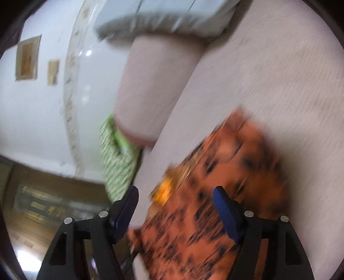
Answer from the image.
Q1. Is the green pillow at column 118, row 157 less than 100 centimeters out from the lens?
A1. Yes.

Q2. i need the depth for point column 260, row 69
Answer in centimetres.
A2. 13.0 centimeters.

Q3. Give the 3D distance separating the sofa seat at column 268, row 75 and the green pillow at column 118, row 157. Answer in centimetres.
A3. 59.4 centimeters.

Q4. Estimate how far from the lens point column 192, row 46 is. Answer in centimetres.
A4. 26.6 centimeters.

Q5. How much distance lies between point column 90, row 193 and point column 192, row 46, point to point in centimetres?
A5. 140.5 centimeters.

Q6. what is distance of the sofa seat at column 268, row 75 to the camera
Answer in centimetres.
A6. 11.8 centimeters.

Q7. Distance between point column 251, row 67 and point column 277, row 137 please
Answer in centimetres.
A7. 11.5 centimeters.

